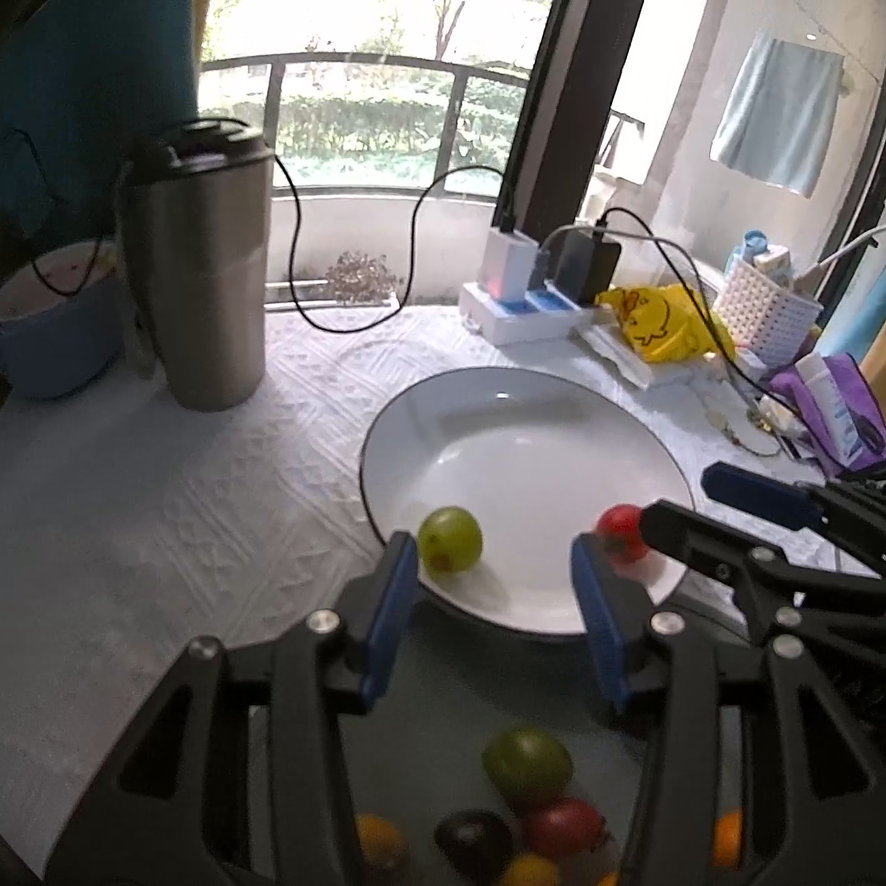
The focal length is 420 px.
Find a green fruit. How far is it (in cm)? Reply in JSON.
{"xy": [450, 536], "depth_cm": 16.5}
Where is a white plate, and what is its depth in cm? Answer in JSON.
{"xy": [529, 450], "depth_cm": 25.0}
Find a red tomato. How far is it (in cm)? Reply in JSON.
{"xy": [620, 524], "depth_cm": 18.5}
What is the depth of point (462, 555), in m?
0.165
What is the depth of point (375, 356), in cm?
29.5
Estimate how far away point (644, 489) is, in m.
0.233
